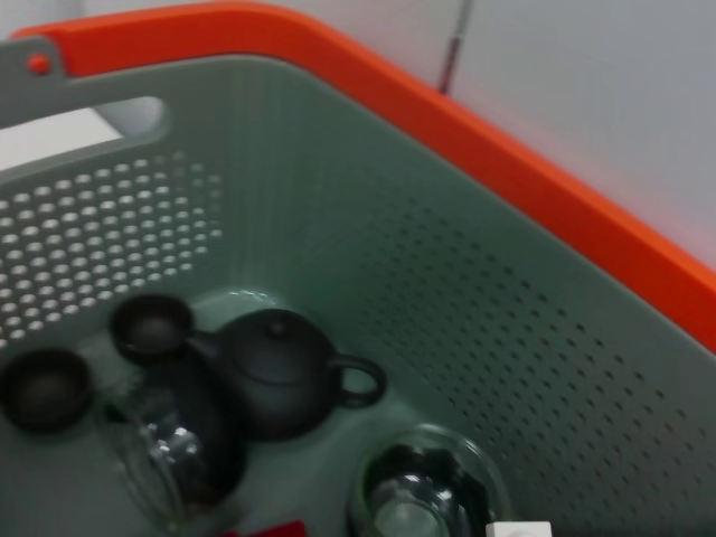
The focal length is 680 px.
Q1. camera to the orange clip at pixel (446, 124) distance pls
A1. 11.9 in.

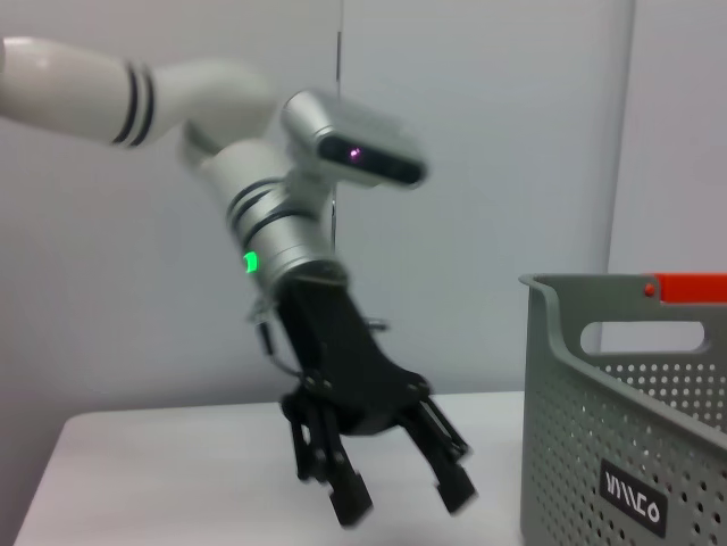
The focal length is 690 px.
Q2. camera to the table at pixel (172, 465) distance pls
A2. 24.0 in.

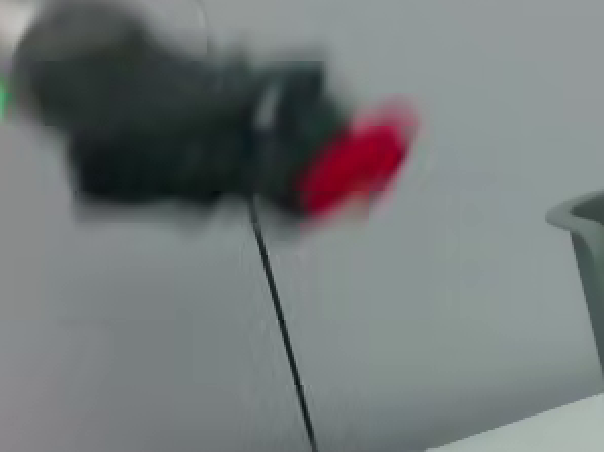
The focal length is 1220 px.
Q3. camera to point (430, 442) distance pls
A3. 34.0 in.

